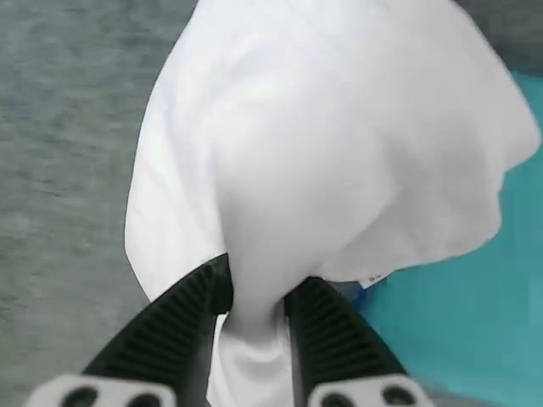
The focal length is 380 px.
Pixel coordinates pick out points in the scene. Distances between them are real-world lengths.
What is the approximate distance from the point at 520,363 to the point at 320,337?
6.93 inches

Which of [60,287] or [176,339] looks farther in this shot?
[60,287]

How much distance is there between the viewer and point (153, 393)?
0.231ft

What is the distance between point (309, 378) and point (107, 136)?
0.192 meters

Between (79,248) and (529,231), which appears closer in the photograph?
(529,231)

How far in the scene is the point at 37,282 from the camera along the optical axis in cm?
24.2

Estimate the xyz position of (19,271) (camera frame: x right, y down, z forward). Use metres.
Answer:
(-0.163, 0.043, 0.240)

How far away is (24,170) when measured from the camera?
22.6cm

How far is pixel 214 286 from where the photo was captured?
0.113m

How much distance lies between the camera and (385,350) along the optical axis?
88 millimetres

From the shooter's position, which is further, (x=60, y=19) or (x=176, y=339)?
(x=60, y=19)

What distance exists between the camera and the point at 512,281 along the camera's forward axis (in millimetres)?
203

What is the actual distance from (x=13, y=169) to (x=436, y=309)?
10.07 inches

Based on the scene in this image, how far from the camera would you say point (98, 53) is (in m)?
0.212

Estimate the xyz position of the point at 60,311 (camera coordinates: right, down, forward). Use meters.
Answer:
(-0.141, 0.069, 0.247)

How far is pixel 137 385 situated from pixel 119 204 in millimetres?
177

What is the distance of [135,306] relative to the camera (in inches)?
9.76
